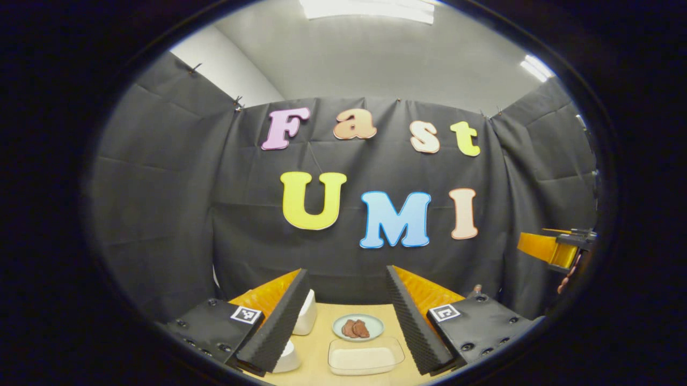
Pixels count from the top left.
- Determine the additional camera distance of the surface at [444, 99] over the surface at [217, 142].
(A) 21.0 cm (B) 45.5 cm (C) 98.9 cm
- (C) 98.9 cm
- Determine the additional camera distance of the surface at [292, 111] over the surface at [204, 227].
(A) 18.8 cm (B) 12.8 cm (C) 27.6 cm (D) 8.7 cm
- (A) 18.8 cm
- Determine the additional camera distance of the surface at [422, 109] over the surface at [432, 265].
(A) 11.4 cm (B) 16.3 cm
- (B) 16.3 cm
